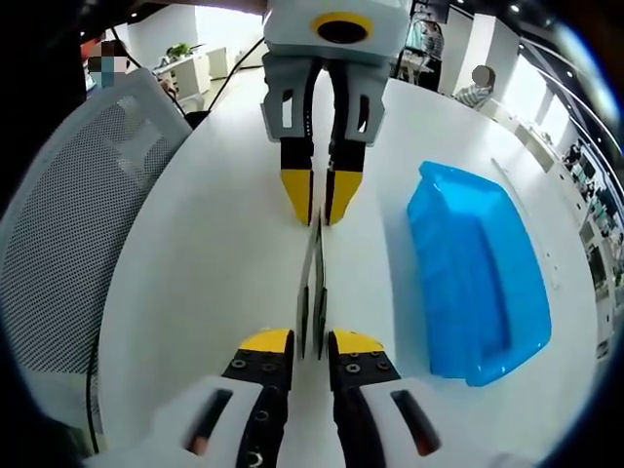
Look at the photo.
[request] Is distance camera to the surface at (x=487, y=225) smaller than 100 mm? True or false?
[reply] false
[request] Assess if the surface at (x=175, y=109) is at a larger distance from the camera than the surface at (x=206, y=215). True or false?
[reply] true
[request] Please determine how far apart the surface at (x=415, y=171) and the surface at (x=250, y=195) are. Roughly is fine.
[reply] 192 mm
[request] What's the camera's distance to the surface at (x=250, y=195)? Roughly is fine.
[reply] 182 mm
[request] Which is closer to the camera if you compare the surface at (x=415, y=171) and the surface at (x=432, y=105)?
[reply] the surface at (x=415, y=171)
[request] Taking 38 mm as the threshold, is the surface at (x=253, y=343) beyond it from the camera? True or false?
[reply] true
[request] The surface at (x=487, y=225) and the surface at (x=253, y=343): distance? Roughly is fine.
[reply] 245 mm
